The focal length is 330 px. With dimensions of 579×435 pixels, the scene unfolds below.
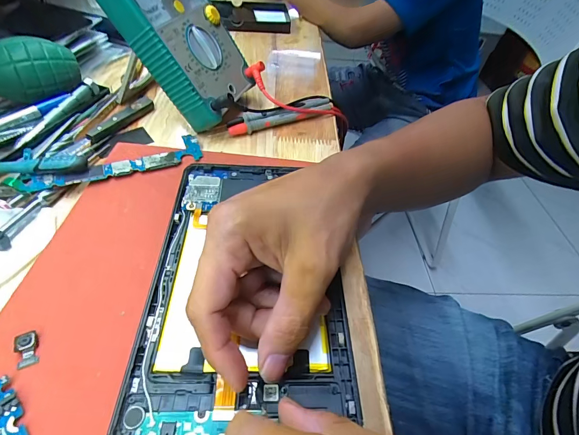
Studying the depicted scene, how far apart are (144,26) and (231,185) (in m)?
0.149

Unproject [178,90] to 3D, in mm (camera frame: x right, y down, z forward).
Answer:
(-102, -117, 302)

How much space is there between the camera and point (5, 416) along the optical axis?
0.522ft

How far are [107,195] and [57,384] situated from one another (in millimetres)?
144

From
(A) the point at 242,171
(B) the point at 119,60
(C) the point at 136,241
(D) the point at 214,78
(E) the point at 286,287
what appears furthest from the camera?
(B) the point at 119,60

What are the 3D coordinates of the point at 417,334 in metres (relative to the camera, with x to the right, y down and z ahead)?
(0.149, 0.135, 0.381)

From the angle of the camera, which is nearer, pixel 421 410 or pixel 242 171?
pixel 242 171

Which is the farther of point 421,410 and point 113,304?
point 421,410

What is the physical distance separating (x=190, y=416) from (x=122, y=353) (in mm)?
56

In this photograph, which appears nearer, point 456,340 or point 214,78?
point 214,78

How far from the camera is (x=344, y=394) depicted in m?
0.178

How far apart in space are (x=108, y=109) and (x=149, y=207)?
166 millimetres

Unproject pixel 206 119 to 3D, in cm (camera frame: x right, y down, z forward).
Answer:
(-8.2, -9.7, 32.5)

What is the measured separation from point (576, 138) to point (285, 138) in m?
0.248

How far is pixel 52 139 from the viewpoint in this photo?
30.3 cm

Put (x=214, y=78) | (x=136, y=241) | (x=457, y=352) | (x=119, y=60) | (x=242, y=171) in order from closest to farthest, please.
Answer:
(x=136, y=241) < (x=242, y=171) < (x=214, y=78) < (x=457, y=352) < (x=119, y=60)

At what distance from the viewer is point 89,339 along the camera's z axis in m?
0.190

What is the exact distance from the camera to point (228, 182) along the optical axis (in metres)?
0.283

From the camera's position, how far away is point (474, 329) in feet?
1.256

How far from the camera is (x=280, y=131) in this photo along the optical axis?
1.176 ft

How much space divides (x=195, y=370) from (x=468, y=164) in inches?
11.55

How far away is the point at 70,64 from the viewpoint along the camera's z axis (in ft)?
1.104

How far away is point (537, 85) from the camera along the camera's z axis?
0.273 m
